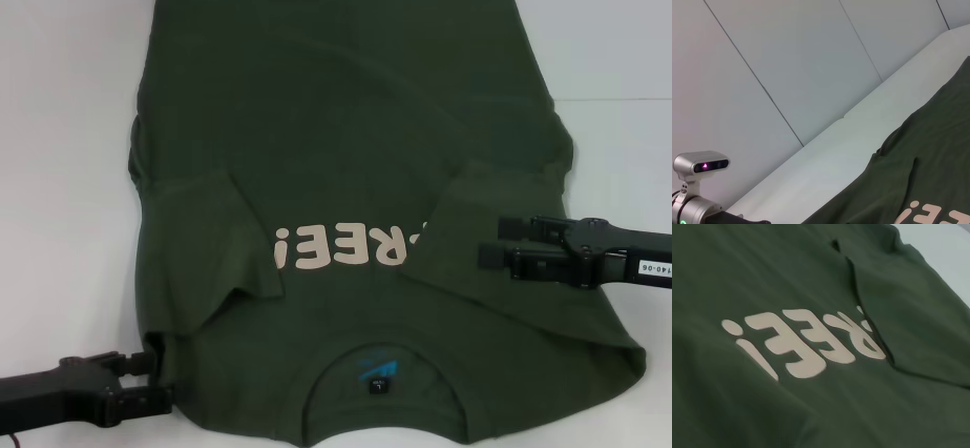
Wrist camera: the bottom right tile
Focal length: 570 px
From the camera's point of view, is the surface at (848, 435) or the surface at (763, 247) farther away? The surface at (763, 247)
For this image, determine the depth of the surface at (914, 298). 497 mm
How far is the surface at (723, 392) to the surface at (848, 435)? 84 mm
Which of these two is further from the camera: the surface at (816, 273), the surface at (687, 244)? The surface at (816, 273)
